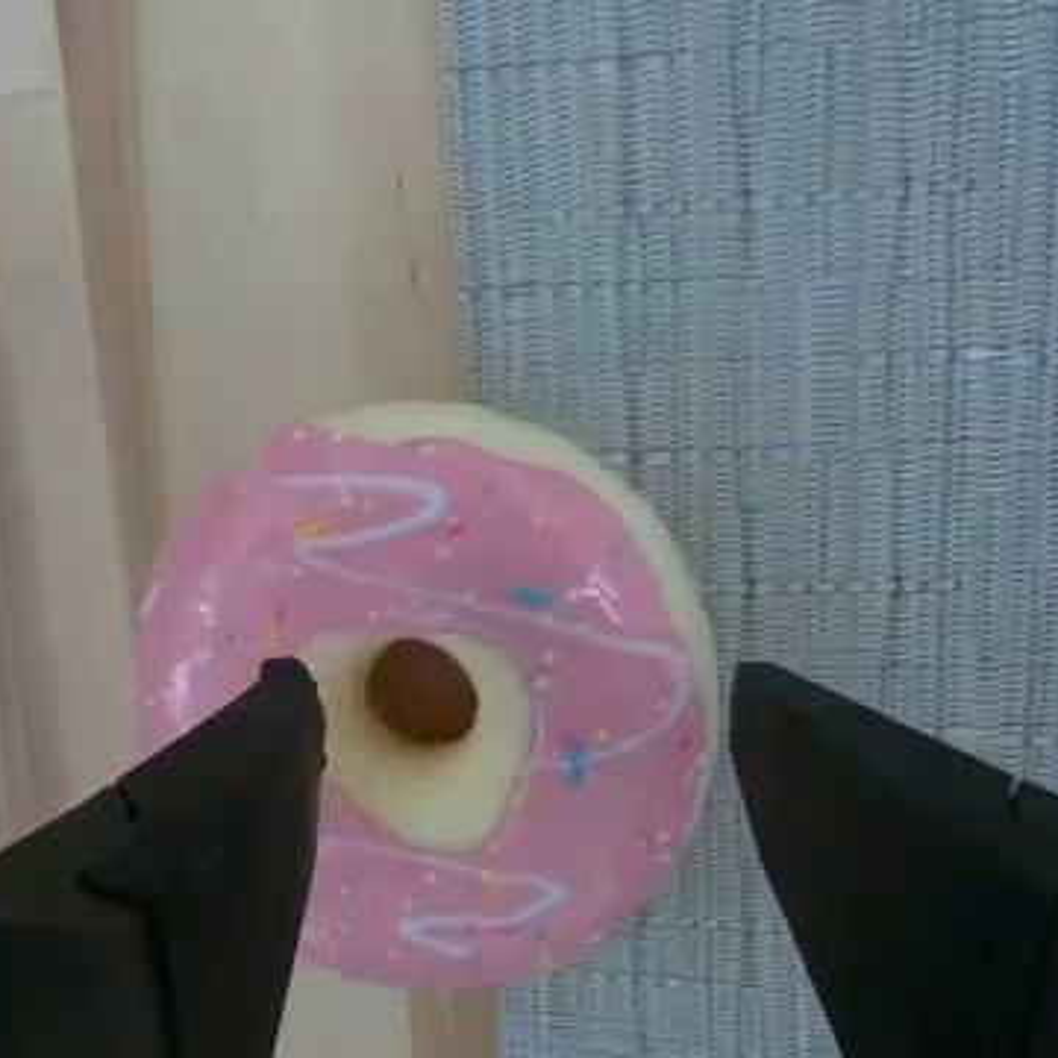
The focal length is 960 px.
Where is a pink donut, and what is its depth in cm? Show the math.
Location: (418, 524)
Endpoints: (263, 449), (619, 921)
Span in pixels = sqrt((619 - 263)^2 + (921 - 449)^2) = 591 px
True span ≈ 7.6 cm
Distance from the camera = focal length * true span / span in pixels = 960 * 7.6 / 591 = 12.3 cm
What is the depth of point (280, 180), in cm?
14.1
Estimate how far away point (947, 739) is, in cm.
13.6
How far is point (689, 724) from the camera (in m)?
0.116
